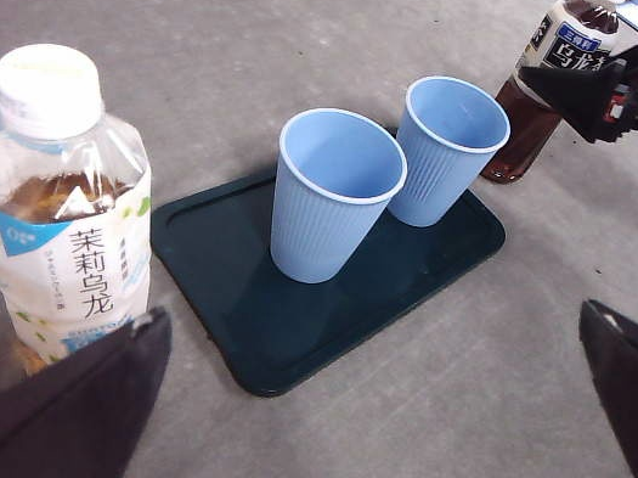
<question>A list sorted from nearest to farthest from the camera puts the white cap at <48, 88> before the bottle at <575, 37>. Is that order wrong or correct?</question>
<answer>Correct.</answer>
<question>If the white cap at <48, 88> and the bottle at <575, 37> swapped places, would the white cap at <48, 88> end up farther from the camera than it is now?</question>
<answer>Yes.</answer>
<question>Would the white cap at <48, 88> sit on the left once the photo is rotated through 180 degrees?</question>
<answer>No.</answer>
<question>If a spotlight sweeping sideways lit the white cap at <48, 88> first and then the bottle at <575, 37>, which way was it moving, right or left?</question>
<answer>Right.</answer>
